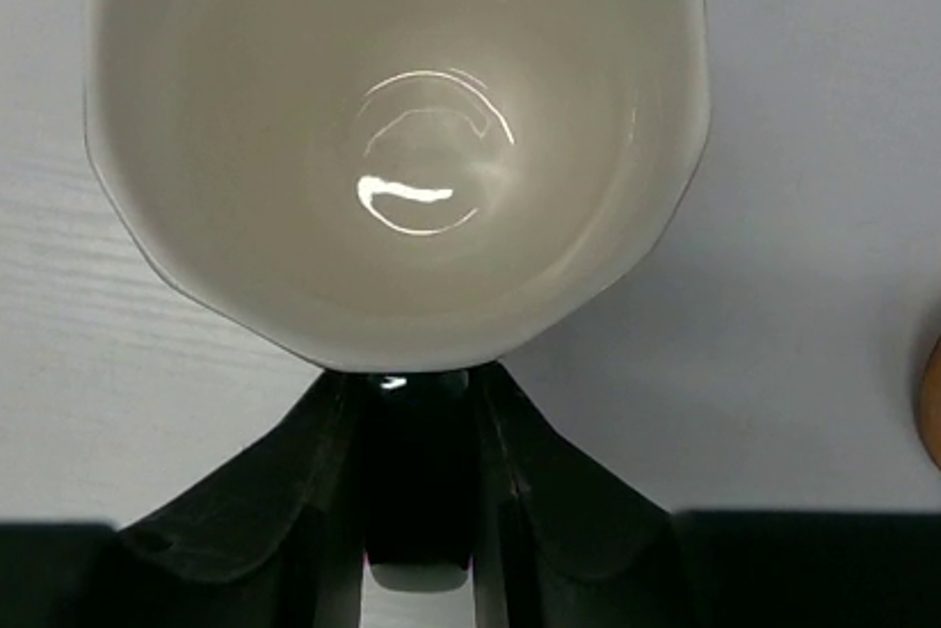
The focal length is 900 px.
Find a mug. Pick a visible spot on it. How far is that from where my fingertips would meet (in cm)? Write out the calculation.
Where the fingertips would meet: pixel (417, 376), depth ≈ 14.9 cm
Mug: pixel (396, 81), depth ≈ 13.5 cm
Ahead = object depth − fingertip depth = 13.5 − 14.9 = -1.4 cm
Right of the fingertips ≈ -0.3 cm
Down from the fingertips ≈ -4.6 cm
Distance = √(ahead² + right² + down²) = √((-1.4)² + (-0.3)² + (-4.6)²) = 4.8 cm
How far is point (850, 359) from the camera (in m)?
0.22
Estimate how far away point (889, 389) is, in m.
0.22
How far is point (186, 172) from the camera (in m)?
0.12
